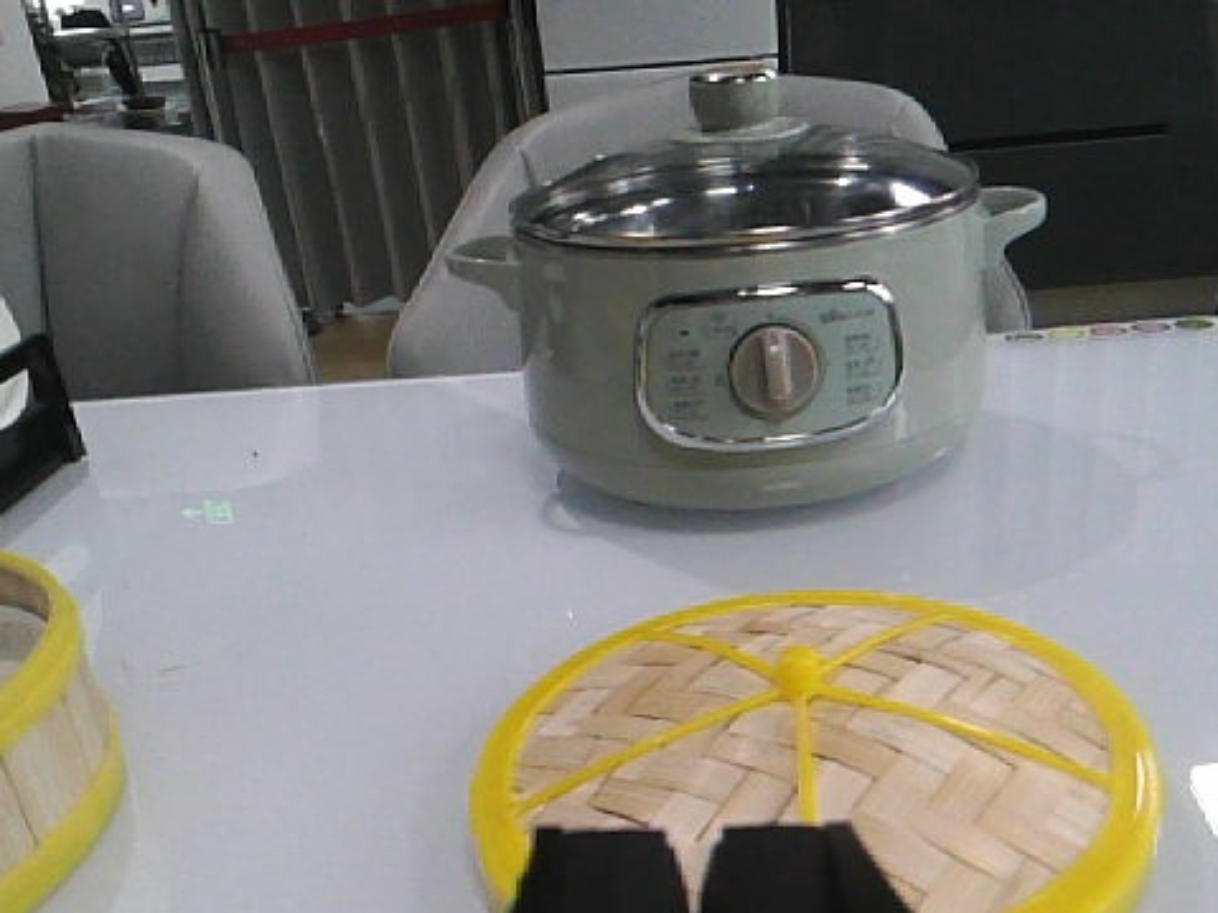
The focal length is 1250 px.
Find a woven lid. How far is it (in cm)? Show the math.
Pixel: (990, 769)
Opposite edges: (510, 712), (1156, 838)
Span in the image = √((1156 − 510)² + (838 − 712)²) = 658 px
Physical span ≈ 21.4 cm
Distance from the camera = focal length × physical span ÷ span in the image = 1250 × 21.4 ÷ 658 = 40.7 cm
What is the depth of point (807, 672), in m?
0.406
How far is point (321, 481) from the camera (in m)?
0.716
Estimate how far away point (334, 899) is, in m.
0.393
